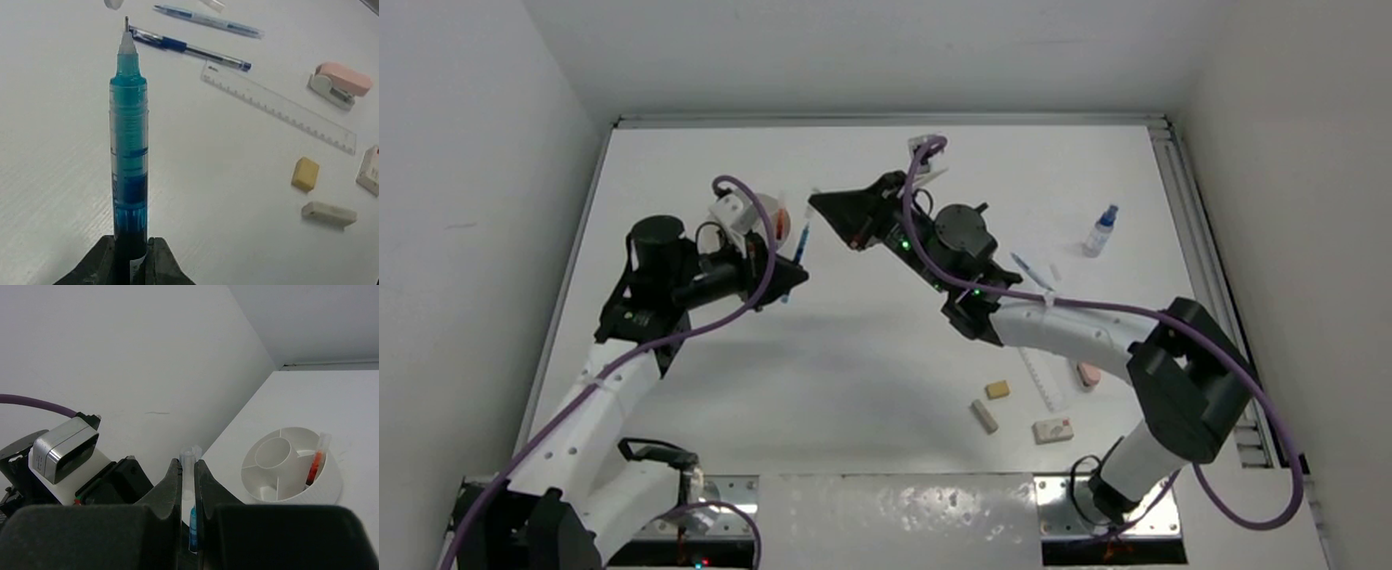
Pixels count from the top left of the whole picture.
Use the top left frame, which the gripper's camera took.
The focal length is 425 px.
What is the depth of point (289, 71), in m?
0.53
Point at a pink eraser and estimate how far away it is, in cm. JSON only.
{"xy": [341, 81], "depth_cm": 50.9}
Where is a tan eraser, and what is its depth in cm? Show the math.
Pixel: (304, 172)
Endpoints: (301, 190), (309, 159)
Size in pixels = √((309 - 301)² + (190 - 159)²) = 32 px
True size ≈ 3.6 cm
Depth = focal length · true size / size in pixels = 425 · 3.6 / 32 = 47.8 cm
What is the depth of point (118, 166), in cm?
10.9
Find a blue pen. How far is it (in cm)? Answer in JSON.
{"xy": [129, 172], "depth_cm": 10.9}
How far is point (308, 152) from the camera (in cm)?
48.4
